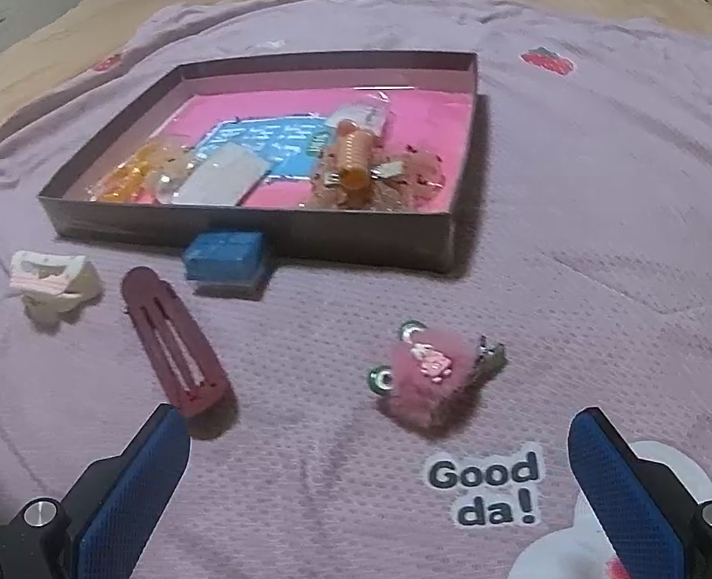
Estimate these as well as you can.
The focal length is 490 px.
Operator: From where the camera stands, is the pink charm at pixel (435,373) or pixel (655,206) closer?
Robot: Closer: the pink charm at pixel (435,373)
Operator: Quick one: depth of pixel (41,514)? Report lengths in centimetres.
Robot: Looks like 6.6 cm.
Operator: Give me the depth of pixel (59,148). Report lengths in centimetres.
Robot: It's roughly 42.2 cm from the lens.
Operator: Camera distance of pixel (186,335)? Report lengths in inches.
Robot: Looks like 9.4 in.
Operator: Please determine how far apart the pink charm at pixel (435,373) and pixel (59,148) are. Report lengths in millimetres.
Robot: Looks like 453 mm.
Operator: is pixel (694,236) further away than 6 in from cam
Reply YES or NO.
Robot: YES.
